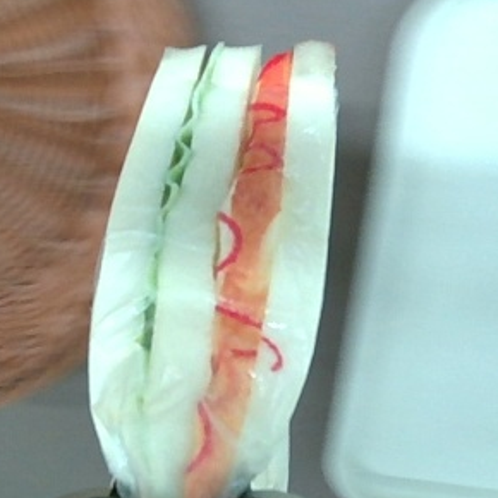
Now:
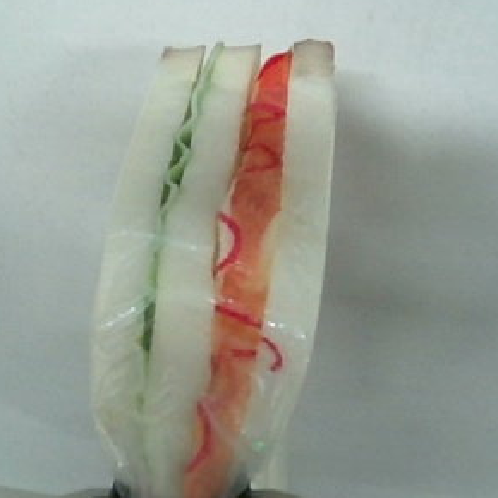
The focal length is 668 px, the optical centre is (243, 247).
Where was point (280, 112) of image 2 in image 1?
moved
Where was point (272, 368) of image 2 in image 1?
moved
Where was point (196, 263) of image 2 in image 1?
moved
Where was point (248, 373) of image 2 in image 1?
moved
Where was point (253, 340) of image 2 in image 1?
moved
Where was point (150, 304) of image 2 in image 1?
moved
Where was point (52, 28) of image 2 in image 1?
out of view
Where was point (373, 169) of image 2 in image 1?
out of view
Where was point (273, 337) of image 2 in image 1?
moved
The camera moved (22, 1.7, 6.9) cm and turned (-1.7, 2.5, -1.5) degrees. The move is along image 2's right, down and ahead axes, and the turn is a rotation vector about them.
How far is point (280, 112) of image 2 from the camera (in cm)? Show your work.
Same point in image 1: it moved, so can't triangulate
Estimated depth ≈ 15.5 cm
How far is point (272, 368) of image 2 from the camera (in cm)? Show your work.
Same point in image 1: it moved, so can't triangulate
Estimated depth ≈ 12.7 cm
